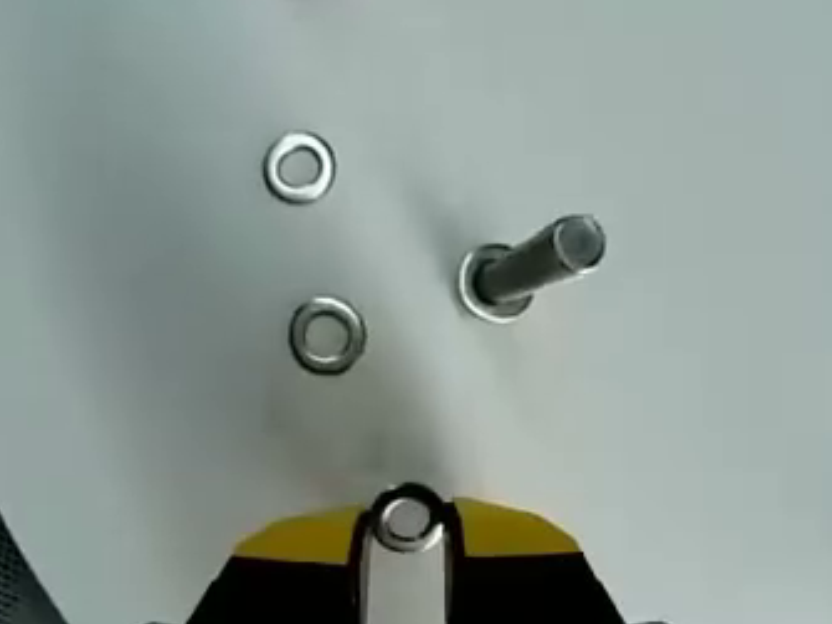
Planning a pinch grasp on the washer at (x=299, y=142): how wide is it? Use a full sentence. The washer at (x=299, y=142) measures 0.019 m across.
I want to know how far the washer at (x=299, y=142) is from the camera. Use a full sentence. The z-distance from the camera to the washer at (x=299, y=142) is 0.137 m.
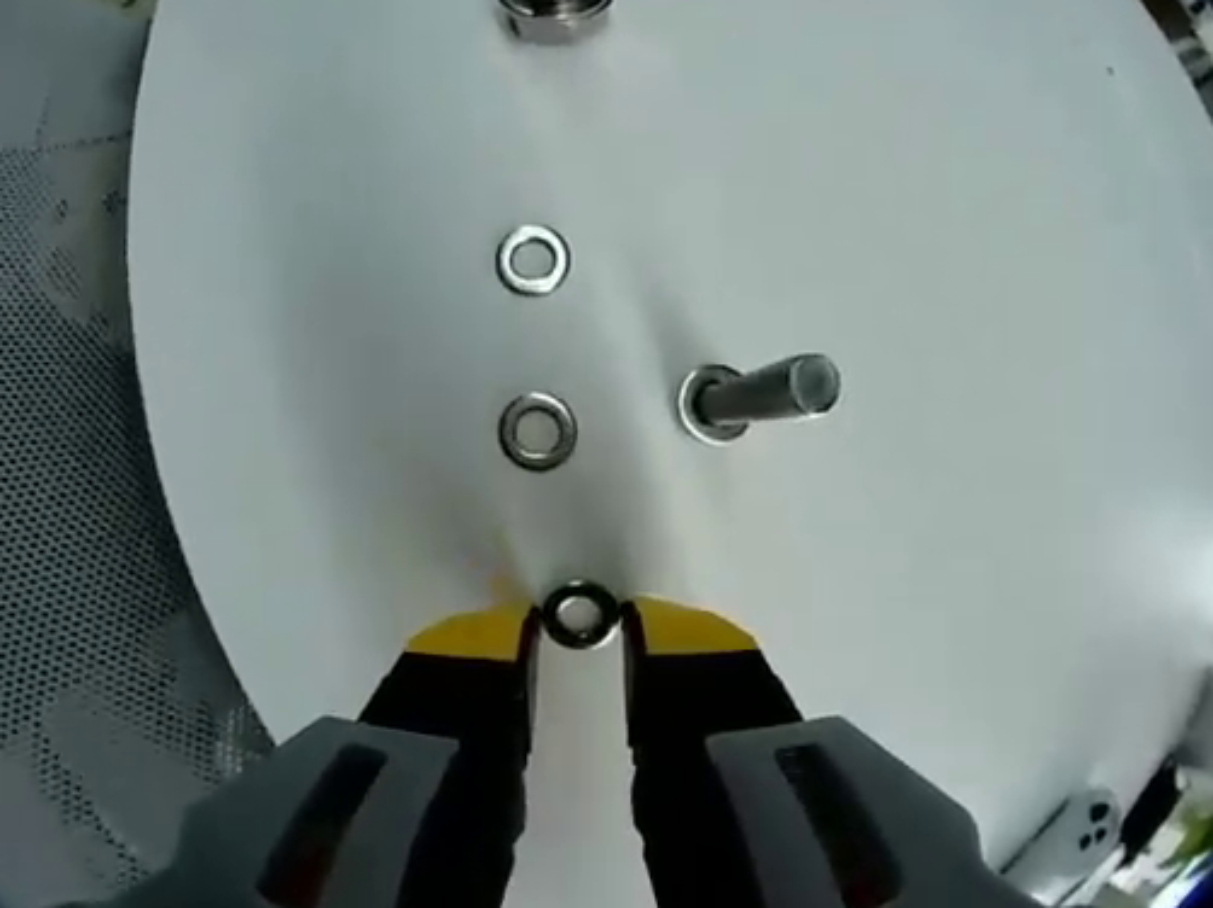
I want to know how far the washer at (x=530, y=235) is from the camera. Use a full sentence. The z-distance from the camera to the washer at (x=530, y=235) is 0.131 m.
